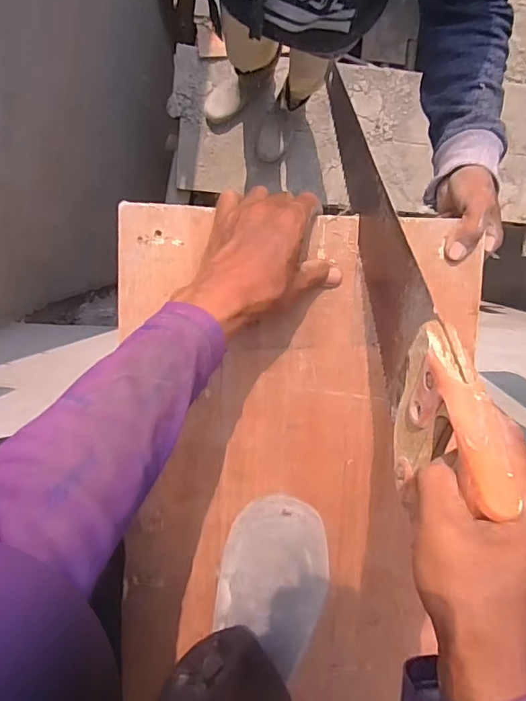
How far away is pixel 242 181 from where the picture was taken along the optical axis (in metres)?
1.616

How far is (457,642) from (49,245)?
4.445 ft

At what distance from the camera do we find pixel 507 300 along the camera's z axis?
74.52 inches

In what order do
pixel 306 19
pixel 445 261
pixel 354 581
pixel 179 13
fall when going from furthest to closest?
pixel 179 13 → pixel 306 19 → pixel 354 581 → pixel 445 261

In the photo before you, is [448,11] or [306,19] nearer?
[448,11]

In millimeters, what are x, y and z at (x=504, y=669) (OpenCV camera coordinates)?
(122, 161, 271)

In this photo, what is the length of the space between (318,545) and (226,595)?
0.095m

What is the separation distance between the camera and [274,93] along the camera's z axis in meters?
1.528

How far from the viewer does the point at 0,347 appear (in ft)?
3.721

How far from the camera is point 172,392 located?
32.8 centimetres

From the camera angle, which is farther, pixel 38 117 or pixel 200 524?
pixel 38 117

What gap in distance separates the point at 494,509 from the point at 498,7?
1.814 feet

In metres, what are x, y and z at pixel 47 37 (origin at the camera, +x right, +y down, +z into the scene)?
(-0.504, -0.733, 1.138)

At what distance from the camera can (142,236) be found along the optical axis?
44.0 centimetres

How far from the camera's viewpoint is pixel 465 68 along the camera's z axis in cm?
53.1

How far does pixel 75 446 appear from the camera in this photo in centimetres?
28.8

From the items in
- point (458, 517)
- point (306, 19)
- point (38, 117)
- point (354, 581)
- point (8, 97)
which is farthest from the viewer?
point (38, 117)

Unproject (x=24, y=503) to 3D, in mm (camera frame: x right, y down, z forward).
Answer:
(-118, 75, 262)

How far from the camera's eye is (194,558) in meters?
0.529

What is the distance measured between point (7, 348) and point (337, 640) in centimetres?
92.9

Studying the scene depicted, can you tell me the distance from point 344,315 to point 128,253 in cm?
20.5

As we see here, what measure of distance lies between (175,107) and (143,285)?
4.264 feet

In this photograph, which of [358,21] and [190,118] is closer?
[358,21]
